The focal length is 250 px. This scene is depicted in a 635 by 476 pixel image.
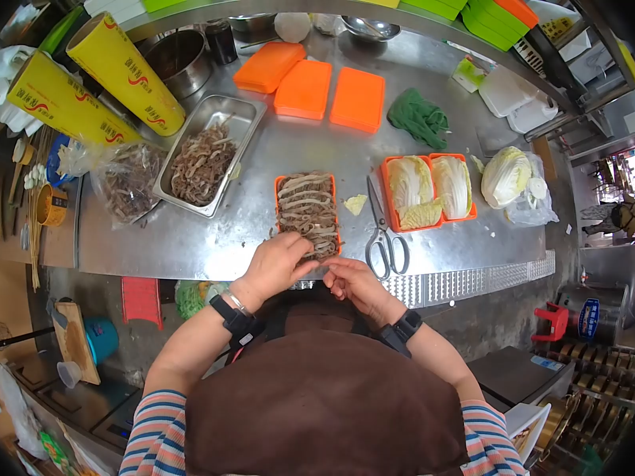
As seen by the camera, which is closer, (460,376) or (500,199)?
(460,376)

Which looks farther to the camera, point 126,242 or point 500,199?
point 500,199

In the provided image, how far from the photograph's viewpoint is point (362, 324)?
0.41 meters

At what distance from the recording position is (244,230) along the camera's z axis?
0.49 metres

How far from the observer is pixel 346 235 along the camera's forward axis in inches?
20.06

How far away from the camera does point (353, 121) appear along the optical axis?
0.50m

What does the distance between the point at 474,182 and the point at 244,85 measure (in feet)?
2.10

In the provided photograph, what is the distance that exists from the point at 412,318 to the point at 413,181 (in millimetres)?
272

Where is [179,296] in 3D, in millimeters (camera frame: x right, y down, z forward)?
(-576, 247, 888)

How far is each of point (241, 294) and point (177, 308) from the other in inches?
29.35

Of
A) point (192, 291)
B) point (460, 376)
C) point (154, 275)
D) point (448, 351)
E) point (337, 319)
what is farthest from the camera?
point (192, 291)

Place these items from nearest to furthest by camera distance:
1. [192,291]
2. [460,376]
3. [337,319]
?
1. [460,376]
2. [337,319]
3. [192,291]

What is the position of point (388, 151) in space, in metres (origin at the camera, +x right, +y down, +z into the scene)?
(0.168, -0.203, 0.531)

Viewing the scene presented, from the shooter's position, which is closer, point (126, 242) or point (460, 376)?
point (460, 376)

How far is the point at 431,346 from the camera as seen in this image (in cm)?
32.3

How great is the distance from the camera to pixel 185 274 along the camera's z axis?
0.47 metres

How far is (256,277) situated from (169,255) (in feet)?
0.80

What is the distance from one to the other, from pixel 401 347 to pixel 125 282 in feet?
3.87

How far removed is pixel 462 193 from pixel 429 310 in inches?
43.06

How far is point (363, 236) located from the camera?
0.51m

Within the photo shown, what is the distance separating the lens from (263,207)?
48.9 cm

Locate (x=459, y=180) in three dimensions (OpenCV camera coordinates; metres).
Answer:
(0.326, -0.130, 0.480)

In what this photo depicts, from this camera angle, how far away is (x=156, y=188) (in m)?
0.41
